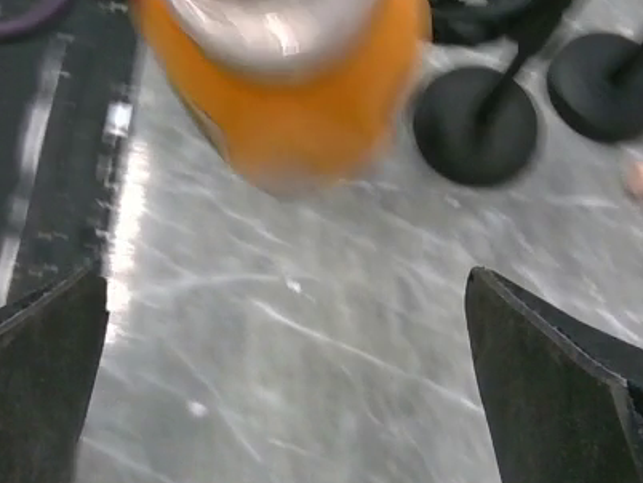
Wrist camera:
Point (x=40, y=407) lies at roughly 11.6 cm from the camera.
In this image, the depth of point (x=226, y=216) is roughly 46.5 cm.
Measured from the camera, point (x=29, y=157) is 45.6 cm away.
